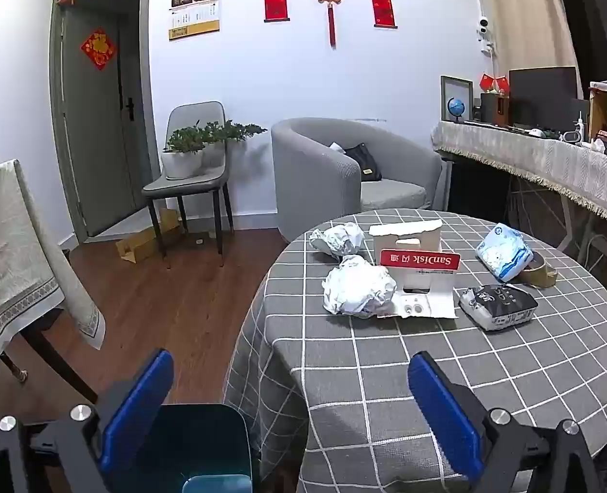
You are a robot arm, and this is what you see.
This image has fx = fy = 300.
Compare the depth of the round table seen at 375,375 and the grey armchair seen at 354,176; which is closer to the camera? The round table
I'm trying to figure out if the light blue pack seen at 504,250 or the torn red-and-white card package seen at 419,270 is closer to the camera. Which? The torn red-and-white card package
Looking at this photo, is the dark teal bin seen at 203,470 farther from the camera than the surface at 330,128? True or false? False
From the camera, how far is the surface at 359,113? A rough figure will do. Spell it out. Sixty-three inches
